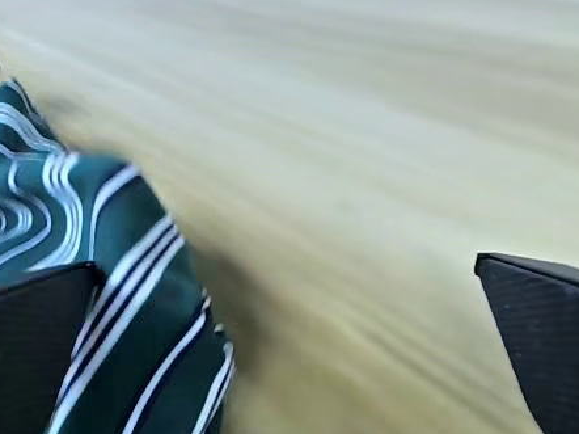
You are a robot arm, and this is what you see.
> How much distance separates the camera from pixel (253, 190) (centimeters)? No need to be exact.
18 cm
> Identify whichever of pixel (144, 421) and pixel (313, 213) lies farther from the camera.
pixel (313, 213)
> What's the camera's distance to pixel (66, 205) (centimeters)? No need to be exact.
11 cm
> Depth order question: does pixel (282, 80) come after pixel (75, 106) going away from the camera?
no
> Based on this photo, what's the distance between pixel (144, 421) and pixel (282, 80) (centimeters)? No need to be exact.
19 cm
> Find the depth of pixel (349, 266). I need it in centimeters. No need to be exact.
14 cm
